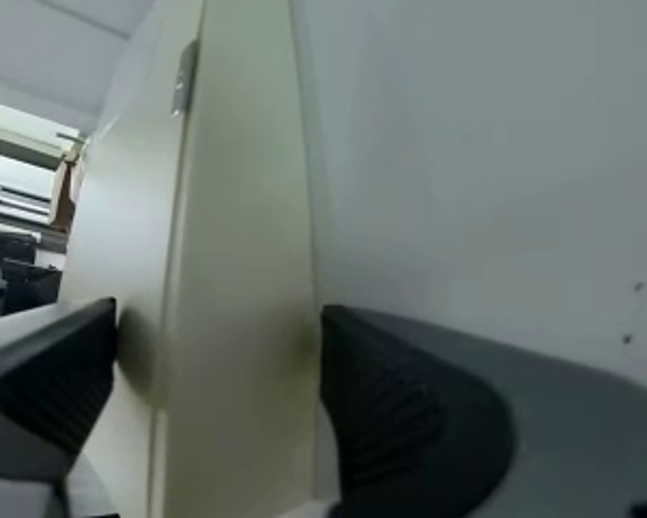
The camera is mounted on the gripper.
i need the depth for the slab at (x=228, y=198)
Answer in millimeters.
100
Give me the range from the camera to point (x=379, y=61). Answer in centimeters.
11.4
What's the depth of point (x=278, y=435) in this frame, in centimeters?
11.0
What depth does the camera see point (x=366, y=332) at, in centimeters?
9.2
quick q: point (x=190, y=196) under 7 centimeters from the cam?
nope
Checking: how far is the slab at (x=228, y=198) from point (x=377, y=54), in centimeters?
8.2
